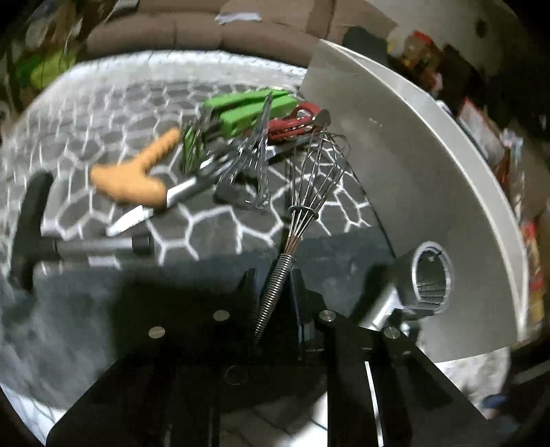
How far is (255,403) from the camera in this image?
0.085m

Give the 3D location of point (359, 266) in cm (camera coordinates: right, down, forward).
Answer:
(6.8, 3.6, 15.7)

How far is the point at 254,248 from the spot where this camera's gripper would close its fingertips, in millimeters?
22

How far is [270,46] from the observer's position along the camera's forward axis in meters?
0.639

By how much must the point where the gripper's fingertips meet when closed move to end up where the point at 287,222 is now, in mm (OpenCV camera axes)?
(10, -35, 25)

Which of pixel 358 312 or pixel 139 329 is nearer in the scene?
pixel 139 329

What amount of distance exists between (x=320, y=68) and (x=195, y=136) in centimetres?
21.5

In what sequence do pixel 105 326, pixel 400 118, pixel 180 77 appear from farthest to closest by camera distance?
1. pixel 180 77
2. pixel 400 118
3. pixel 105 326

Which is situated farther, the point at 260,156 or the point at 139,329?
the point at 260,156

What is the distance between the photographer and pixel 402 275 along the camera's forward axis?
0.383 feet

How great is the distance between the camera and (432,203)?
0.439 feet

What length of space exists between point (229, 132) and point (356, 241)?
0.473ft

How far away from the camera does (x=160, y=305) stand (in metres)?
0.099

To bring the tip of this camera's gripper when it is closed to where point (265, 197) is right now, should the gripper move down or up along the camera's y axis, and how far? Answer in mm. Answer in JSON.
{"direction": "up", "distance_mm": 53}

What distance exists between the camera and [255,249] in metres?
0.136

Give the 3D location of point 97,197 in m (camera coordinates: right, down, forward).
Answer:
(-0.126, -0.018, 0.112)

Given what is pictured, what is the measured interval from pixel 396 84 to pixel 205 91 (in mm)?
339

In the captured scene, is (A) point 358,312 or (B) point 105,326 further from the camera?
(A) point 358,312

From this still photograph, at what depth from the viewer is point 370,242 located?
17.4 centimetres

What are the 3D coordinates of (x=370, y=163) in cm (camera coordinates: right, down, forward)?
(9.8, -5.9, 19.3)

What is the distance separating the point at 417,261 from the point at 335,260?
0.061 metres

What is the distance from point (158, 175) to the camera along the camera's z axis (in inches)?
5.31

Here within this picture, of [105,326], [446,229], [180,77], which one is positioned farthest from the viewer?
[180,77]

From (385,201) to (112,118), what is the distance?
28.6 cm

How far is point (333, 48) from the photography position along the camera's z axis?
0.196 metres

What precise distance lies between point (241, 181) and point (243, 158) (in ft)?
0.061

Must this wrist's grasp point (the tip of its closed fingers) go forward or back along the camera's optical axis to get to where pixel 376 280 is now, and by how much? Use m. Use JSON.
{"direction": "forward", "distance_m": 0.025}
